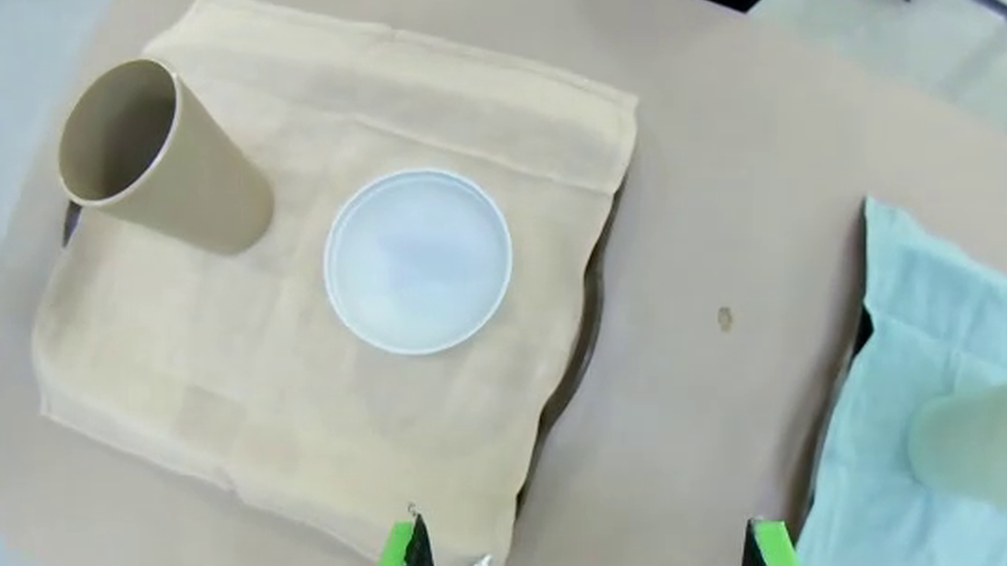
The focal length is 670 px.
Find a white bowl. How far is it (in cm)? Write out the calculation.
Location: (418, 245)
Edge pixels: (325, 261), (510, 261)
Apparent size = 510 - 325 = 185 px
Actual size: about 11.9 cm
Depth = focal length * actual size / apparent size = 670 * 11.9 / 185 = 43.1 cm
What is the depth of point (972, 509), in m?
0.44
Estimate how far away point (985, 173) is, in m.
0.46
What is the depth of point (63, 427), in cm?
43.0
